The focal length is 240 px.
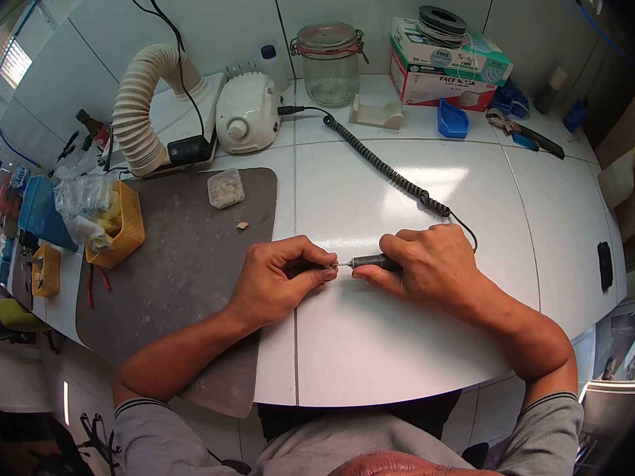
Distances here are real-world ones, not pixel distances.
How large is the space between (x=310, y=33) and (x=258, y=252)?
36.1cm

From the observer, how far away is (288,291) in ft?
0.84

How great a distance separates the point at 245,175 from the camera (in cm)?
37.6

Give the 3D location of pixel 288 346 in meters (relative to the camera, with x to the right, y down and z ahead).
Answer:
(-0.037, 0.144, 0.299)

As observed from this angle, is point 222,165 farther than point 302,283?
Yes

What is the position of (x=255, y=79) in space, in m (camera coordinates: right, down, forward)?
(-0.106, -0.275, 0.348)

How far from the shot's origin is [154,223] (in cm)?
37.5

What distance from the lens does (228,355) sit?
0.975 ft

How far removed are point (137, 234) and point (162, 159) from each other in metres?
0.15

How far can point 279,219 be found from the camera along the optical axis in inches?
13.70

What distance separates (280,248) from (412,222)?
0.640 ft

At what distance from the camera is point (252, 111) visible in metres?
0.33

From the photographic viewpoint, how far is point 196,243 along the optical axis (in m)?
0.35

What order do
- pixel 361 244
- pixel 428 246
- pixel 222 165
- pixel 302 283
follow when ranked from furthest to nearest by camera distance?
pixel 222 165 → pixel 361 244 → pixel 302 283 → pixel 428 246

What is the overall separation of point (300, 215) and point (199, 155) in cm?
19.7

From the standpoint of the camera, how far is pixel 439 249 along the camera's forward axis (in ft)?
0.78

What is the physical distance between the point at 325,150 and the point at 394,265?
0.716ft

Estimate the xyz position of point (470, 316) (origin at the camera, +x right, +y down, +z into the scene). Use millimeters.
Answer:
(176, 91, 229)

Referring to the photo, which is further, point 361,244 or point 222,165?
point 222,165

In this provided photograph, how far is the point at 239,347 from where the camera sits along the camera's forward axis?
0.30 meters

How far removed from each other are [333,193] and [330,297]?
14.9 centimetres

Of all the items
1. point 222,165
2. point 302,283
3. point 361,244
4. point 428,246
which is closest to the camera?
point 428,246
